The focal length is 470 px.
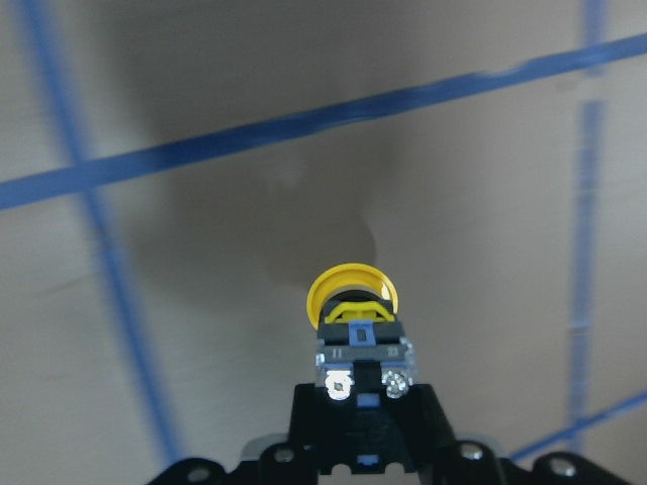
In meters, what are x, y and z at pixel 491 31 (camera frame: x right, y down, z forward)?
(0.078, -0.100, 0.220)

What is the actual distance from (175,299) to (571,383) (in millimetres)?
261

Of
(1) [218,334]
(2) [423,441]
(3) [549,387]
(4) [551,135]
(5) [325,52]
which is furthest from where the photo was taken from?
(3) [549,387]

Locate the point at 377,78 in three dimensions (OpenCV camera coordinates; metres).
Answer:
(0.023, -0.074, 0.209)

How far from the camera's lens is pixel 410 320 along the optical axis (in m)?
0.253

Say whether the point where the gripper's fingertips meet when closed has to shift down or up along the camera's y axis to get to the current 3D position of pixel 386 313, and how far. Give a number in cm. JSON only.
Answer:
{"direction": "up", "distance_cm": 3.3}

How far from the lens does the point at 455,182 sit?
0.780ft

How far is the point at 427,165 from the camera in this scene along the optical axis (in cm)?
23.0

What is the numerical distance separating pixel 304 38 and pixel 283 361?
0.493ft

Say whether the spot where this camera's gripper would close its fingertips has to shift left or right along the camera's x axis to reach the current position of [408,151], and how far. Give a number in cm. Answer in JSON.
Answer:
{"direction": "right", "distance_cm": 2.7}

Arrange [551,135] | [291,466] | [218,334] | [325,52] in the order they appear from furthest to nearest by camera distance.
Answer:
[551,135] → [218,334] → [325,52] → [291,466]

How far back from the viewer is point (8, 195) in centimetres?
17.7

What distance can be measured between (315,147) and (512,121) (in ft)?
0.344

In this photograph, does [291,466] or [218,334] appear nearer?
[291,466]

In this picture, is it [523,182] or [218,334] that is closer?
[218,334]

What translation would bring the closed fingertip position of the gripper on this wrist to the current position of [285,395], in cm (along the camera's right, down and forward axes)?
(-3.3, 2.0, 8.1)

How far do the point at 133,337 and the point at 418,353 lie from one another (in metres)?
0.148

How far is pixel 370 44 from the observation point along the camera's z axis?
8.03 inches

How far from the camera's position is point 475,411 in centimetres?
28.9

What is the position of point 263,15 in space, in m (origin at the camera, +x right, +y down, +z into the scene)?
(-0.025, -0.092, 0.187)

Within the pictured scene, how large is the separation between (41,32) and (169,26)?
0.044 m

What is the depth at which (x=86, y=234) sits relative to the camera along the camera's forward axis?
18.9cm

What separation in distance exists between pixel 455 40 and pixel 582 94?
84 mm

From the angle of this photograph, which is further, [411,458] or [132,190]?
[132,190]

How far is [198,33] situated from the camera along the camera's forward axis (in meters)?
0.182

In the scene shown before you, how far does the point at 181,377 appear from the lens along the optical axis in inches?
8.64

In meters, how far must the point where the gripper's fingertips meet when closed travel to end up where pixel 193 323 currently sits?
0.093
